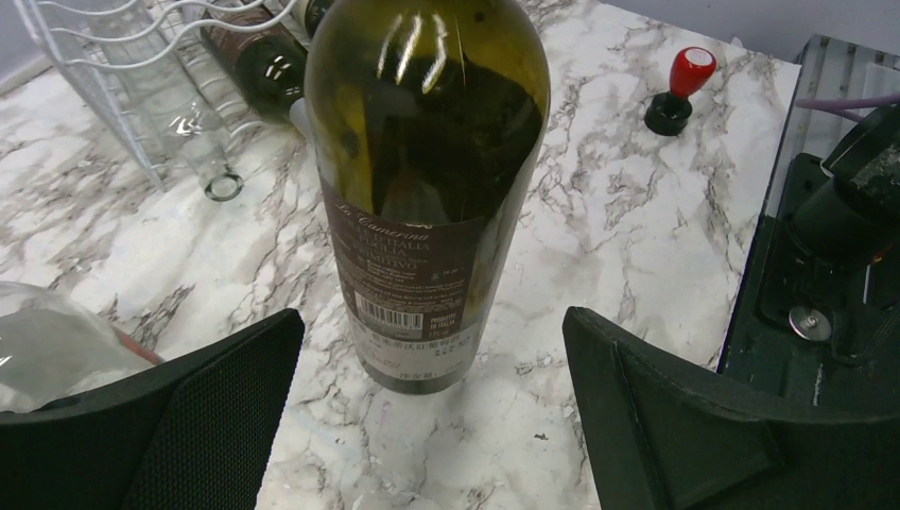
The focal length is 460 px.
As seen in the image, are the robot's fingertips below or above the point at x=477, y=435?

above

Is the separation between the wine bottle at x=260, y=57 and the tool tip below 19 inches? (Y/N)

Y

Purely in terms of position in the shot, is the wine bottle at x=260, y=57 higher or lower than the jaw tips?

higher

